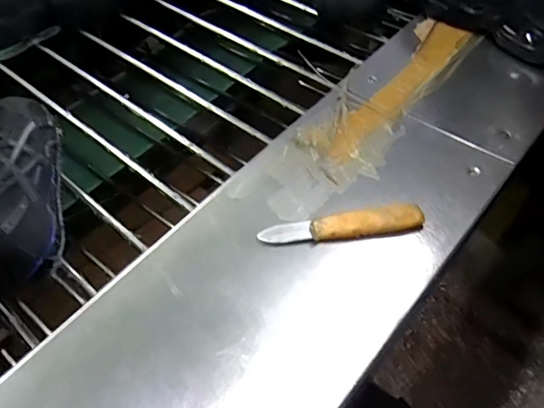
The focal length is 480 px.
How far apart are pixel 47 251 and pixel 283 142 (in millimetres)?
279

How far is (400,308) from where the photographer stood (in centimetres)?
42.2

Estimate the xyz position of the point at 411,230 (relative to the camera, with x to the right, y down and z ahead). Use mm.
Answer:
(138, 26, 473)

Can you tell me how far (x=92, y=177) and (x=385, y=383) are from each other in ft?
2.55

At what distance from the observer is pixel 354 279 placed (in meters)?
0.45

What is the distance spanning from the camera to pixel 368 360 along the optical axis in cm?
39.7

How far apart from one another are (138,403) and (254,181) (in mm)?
252

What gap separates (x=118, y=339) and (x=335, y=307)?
0.20 meters

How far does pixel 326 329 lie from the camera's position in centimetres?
41.8

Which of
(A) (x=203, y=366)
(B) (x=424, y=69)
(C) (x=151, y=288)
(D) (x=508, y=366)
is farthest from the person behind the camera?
(D) (x=508, y=366)

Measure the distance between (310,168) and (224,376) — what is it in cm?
24.1

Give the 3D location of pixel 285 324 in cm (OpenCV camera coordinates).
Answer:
(1.2, 10.7, 42.4)

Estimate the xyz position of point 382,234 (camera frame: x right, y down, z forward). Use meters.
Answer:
(0.110, 0.030, 0.477)

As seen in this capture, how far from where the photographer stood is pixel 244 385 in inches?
15.42

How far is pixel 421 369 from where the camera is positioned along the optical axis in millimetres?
1083

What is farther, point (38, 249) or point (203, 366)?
point (38, 249)

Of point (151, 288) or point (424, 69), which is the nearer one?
point (151, 288)

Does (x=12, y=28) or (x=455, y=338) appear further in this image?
(x=455, y=338)

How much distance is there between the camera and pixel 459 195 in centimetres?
49.9

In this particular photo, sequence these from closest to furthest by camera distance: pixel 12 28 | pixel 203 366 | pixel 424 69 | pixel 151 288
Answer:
pixel 203 366
pixel 151 288
pixel 424 69
pixel 12 28

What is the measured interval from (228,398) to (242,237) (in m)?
0.16

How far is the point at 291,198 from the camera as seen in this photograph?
511 millimetres

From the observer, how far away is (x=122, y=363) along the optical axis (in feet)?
1.34
